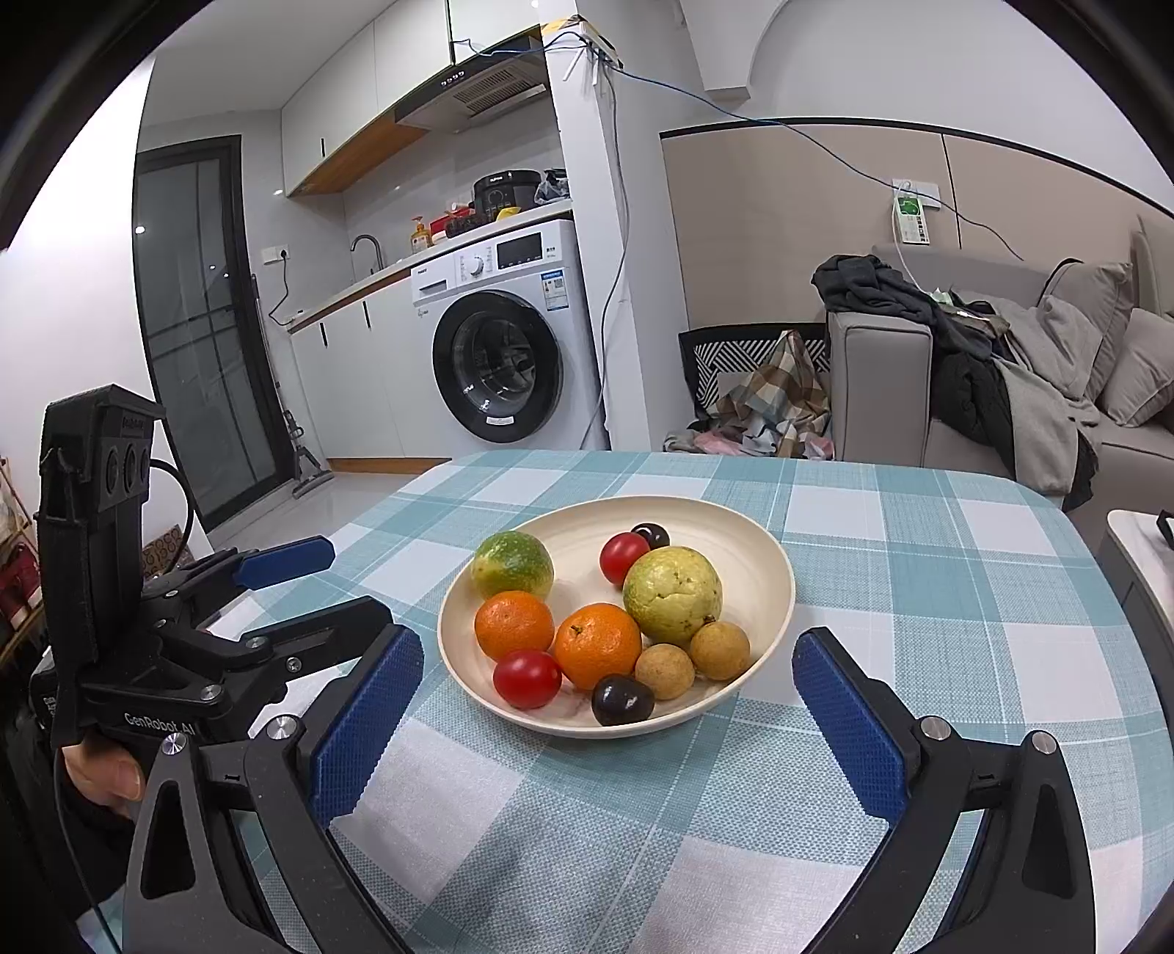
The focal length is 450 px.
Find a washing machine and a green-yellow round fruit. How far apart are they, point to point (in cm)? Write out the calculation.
Washing machine: pixel (503, 346), depth ≈ 150.3 cm
Green-yellow round fruit: pixel (670, 588), depth ≈ 19.8 cm
Difference across the image ≈ 73.1 cm
Depth difference = 150.3 - 19.8 = 130.5 cm
Distance = √(difference across the image² + depth difference²) = √(73.1² + 130.5²) = 149.6 cm
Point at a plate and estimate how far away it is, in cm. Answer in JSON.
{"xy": [748, 558], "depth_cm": 26.3}
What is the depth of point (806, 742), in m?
0.160
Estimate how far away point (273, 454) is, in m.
1.882
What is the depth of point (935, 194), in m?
0.893
